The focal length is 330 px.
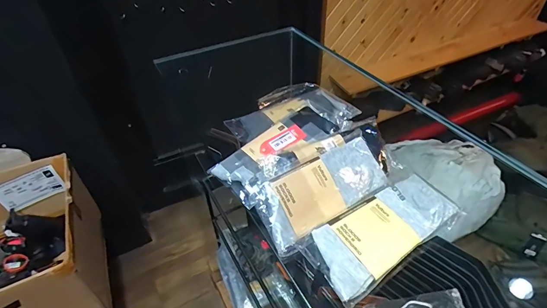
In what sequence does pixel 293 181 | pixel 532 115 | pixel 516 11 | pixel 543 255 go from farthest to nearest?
pixel 516 11
pixel 532 115
pixel 543 255
pixel 293 181

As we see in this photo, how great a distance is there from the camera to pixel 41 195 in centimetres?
122.5

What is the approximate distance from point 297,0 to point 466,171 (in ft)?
3.695

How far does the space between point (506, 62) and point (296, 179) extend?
2.405m

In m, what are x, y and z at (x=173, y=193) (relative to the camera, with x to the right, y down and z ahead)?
(-0.534, 0.210, 1.758)

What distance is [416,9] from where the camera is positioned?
176.9 centimetres

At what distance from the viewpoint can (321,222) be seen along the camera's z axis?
1.332 feet

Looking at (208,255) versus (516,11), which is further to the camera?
(516,11)

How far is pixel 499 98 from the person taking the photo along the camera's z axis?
2.240 metres

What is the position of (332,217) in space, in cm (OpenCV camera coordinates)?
(7.4, 8.0, 40.9)

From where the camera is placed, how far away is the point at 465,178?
5.026 feet

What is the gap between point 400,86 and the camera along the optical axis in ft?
6.652

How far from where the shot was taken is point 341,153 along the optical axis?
44.5 cm

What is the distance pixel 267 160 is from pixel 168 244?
4.728 feet

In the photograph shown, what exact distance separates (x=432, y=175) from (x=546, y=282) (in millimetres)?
632

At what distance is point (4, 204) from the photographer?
1202mm

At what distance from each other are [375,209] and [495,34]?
2234 mm

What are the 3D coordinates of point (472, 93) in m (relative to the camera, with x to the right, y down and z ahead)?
(1.310, -0.397, 2.158)

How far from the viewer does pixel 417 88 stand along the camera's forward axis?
2.034 meters

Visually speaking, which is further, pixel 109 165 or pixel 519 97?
pixel 519 97

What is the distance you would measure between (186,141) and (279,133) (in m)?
1.163

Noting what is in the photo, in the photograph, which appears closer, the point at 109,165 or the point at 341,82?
the point at 109,165

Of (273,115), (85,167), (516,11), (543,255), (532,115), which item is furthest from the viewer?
(516,11)
